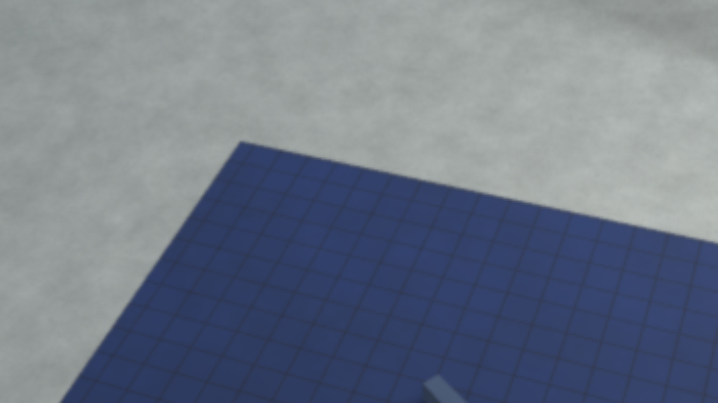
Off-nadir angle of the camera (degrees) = 48
